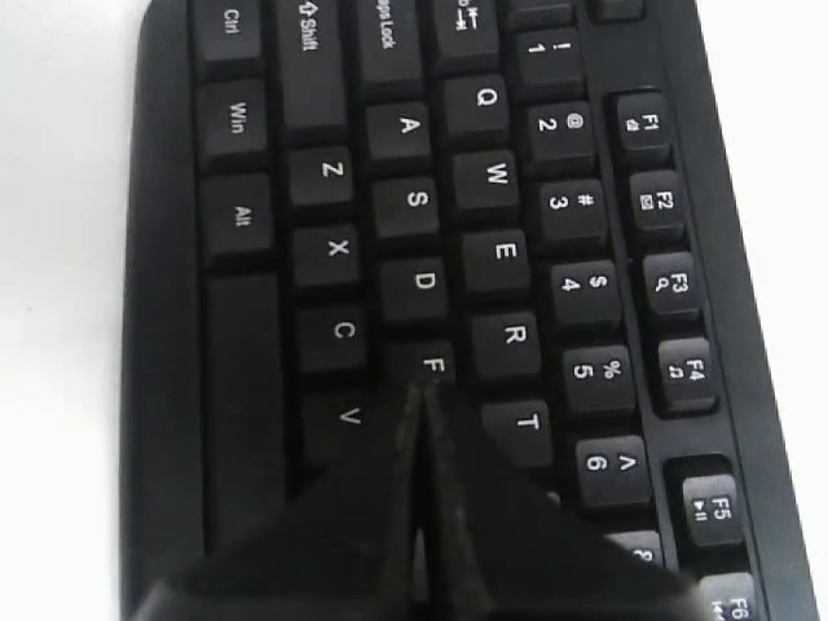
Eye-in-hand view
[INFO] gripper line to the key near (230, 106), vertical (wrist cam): Up by 60 mm
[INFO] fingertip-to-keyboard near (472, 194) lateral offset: Right by 13 mm
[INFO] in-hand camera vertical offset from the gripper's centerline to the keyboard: Up by 42 mm
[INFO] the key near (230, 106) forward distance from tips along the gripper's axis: 57 mm
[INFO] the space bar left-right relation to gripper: Left
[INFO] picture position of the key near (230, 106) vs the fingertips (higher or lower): Higher
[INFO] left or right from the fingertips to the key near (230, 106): Left
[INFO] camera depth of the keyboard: 146 mm
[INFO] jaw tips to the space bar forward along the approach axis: 18 mm
